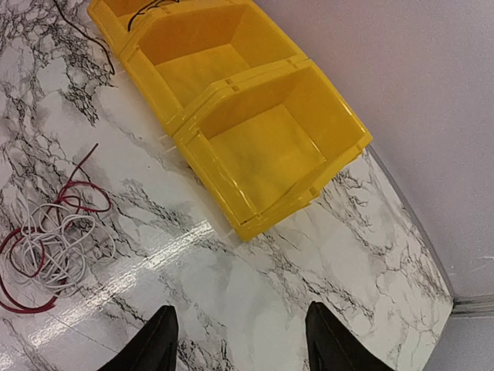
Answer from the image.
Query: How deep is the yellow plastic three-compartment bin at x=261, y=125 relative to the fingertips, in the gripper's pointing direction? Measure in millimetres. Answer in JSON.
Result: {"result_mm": 255}
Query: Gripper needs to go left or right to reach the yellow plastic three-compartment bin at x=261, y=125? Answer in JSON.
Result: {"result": "right"}
